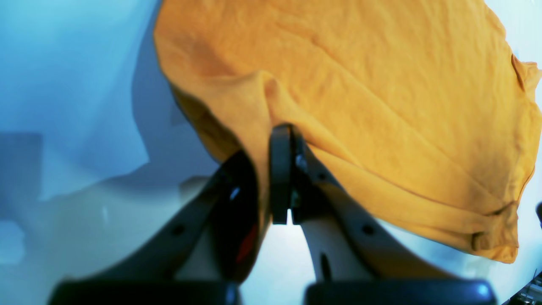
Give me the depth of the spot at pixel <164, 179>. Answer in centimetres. 14.0 cm
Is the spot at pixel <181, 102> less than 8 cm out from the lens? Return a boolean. false
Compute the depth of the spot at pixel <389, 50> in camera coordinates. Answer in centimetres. 21.8 cm
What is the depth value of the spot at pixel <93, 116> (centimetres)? 11.9 cm
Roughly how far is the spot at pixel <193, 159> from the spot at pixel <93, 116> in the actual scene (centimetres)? 5.6 cm
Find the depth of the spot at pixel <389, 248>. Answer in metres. 0.059 m
